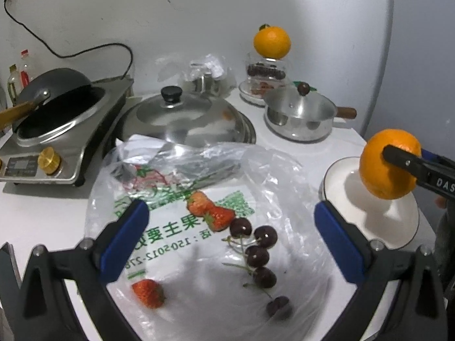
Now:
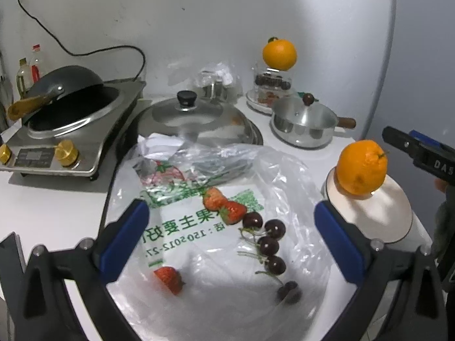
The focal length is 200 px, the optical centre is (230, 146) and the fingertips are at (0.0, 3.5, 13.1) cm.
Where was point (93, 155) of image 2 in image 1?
[75, 161]
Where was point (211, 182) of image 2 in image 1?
[198, 184]
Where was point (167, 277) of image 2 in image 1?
[146, 291]
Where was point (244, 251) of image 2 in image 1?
[230, 263]
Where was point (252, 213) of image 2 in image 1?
[241, 219]
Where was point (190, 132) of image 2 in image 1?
[178, 130]
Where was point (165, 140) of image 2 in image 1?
[145, 142]
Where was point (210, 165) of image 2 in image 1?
[194, 167]
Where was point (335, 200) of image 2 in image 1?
[335, 200]
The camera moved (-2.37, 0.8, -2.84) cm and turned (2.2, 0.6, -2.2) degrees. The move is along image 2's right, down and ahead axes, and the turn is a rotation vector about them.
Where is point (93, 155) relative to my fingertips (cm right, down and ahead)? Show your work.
Same point in image 1: (75, 161)
Lens distortion: too large to triangulate
Depth by eye ≈ 25.7 cm
Right of the camera ≈ -21.0 cm
Down from the camera ≈ 1.4 cm
From the fingertips = (right, down, depth) - fingertips = (-21.0, 1.4, 25.7) - (0.0, 3.5, 13.1) = (-21.0, -2.1, 12.6) cm
Between the fingers? no
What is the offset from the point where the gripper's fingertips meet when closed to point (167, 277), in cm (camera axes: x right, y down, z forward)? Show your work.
Same point in image 1: (146, 291)
Lens distortion: too large to triangulate
Depth by eye ≈ 16.6 cm
Right of the camera ≈ -6.4 cm
Down from the camera ≈ 13.4 cm
From the fingertips = (right, down, depth) - fingertips = (-6.4, 13.4, 16.6) - (0.0, 3.5, 13.1) = (-6.4, 9.9, 3.5) cm
Between the fingers? no
